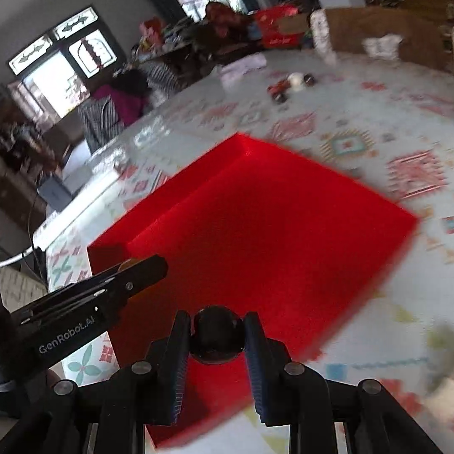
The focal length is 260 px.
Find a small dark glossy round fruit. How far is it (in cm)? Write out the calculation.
Pixel: (216, 333)
Opposite edges: (217, 305), (217, 364)
Apparent size = 364 - 305 = 59 px
Physical size ~ 2.7 cm
Distance = focal length * physical size / apparent size = 260 * 2.7 / 59 = 11.9 cm
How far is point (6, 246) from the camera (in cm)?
167.8
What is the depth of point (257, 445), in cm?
13.1
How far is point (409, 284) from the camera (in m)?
0.148
